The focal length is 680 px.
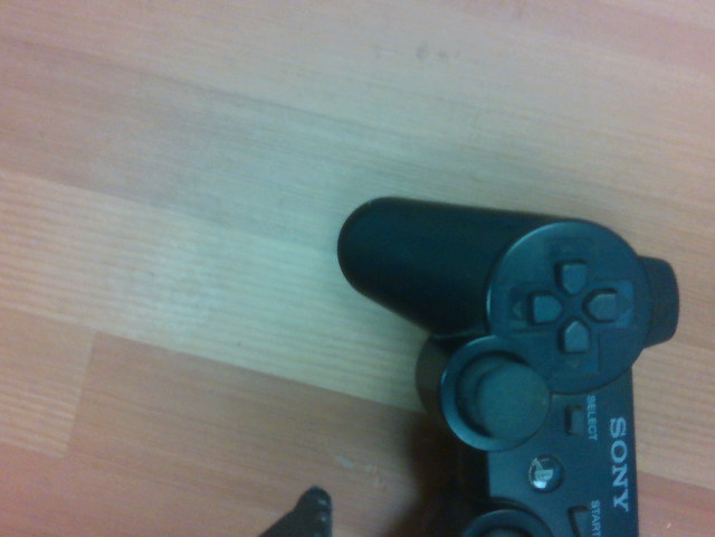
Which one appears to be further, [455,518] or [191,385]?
[191,385]

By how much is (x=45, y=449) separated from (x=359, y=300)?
11.2 centimetres

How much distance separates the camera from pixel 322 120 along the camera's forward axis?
0.221 metres

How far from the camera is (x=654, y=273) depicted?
185 mm

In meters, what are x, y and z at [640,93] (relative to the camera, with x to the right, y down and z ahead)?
(0.091, -0.054, 0.221)

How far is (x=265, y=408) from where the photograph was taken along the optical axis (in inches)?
8.67

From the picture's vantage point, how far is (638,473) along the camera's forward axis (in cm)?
22.0

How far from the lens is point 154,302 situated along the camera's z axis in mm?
221

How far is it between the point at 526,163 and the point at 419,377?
8.1cm

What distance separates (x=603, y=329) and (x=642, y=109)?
0.085 meters

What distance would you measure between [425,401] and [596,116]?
10.9 centimetres

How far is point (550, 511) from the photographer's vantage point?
178mm

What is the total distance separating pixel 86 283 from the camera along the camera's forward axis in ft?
0.725

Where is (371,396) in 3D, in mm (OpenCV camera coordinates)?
(4, 44, 220)

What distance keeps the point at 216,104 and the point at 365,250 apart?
2.78 inches

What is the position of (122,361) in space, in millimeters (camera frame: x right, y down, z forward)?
(-77, 32, 221)

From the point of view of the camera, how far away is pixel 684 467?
0.220 metres

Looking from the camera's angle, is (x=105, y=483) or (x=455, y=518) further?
(x=105, y=483)

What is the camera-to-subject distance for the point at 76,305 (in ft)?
0.724

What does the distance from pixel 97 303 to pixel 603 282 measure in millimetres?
155
